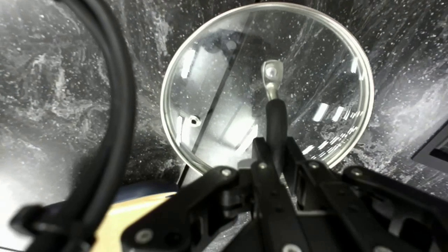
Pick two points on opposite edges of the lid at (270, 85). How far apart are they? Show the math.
True span ≈ 16.8 cm
Endpoints: (162, 91), (372, 81)
Apparent span = √((372 - 162)² + (91 - 81)²) = 210 px
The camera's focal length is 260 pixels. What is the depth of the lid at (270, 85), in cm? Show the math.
Depth = focal length · true span / apparent span = 260 · 16.8 / 210 = 20.8 cm
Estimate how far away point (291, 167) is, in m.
0.143
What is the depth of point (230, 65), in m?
0.218
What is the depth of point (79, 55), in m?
0.218
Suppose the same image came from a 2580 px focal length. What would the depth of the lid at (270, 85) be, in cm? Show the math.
Depth = focal length · true span / apparent span = 2580 · 16.8 / 210 = 206.4 cm
